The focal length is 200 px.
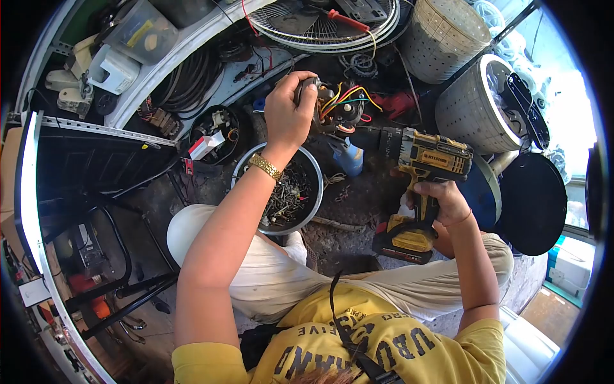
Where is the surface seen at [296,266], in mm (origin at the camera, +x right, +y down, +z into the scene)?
(-6, 155, 396)

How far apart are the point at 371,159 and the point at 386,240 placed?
421mm

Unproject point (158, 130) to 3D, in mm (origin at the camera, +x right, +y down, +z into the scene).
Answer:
(-573, -253, 620)

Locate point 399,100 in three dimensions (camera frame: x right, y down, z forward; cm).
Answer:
(34.9, -32.5, 57.8)

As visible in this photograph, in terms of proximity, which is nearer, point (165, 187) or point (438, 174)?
point (438, 174)

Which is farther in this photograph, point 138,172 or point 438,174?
point 138,172

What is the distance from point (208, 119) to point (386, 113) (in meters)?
0.65

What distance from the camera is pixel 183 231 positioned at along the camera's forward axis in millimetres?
276

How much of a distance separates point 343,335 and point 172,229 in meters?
0.32

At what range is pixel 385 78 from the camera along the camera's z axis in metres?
0.62

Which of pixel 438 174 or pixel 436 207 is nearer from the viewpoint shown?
pixel 438 174

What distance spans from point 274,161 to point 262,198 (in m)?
0.05

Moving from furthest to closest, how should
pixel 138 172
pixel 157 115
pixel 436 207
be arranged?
pixel 138 172 > pixel 157 115 > pixel 436 207

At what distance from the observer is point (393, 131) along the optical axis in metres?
0.25

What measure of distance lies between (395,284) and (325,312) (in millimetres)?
204

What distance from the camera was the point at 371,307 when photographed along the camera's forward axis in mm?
290

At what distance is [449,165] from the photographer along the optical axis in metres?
0.21

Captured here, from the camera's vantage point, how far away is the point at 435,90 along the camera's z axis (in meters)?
0.56

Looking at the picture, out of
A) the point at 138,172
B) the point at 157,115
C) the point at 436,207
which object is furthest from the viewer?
the point at 138,172

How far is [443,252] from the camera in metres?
0.41

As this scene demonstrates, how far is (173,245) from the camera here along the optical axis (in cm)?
27.3

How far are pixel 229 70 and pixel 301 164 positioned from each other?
1.601 feet

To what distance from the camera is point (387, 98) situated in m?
0.59
